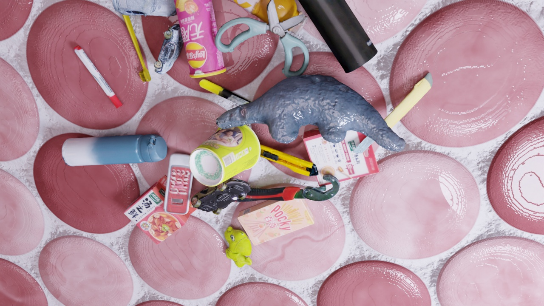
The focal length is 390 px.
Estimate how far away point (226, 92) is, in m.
0.790
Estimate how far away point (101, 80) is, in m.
0.810
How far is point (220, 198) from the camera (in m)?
0.830
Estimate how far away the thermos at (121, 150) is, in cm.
85.4
